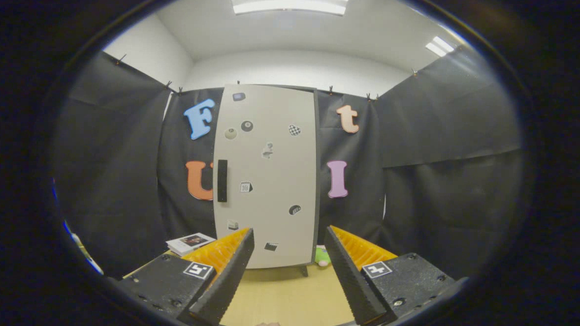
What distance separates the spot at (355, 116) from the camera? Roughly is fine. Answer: 1.2 m.
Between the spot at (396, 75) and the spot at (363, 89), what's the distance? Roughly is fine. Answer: 0.9 m.
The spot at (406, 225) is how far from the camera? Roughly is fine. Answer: 0.8 m.
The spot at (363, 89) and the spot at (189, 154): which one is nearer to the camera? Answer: The spot at (189, 154).
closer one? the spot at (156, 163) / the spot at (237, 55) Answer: The spot at (156, 163).
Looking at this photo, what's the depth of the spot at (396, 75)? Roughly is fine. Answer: 1.4 m.
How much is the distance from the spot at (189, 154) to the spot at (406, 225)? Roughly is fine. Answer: 1.7 m.
